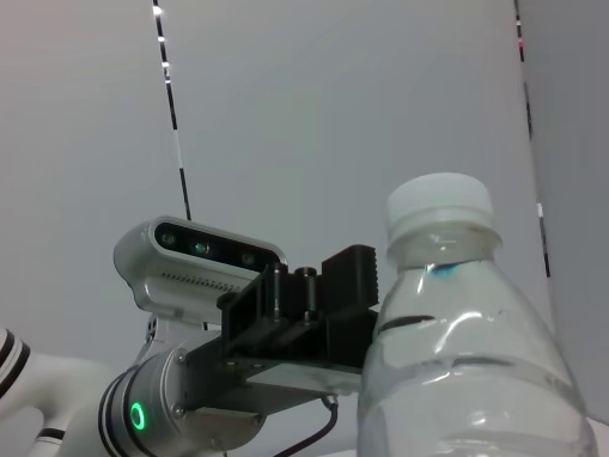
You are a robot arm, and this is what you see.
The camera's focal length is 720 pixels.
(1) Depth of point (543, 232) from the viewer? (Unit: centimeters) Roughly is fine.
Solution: 84
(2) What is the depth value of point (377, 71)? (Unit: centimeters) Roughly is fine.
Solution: 81
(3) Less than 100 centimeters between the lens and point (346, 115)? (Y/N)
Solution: Y
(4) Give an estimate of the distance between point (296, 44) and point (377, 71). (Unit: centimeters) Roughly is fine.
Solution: 9
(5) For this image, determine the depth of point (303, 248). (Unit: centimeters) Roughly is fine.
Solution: 80
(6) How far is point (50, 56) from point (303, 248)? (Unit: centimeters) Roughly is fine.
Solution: 33
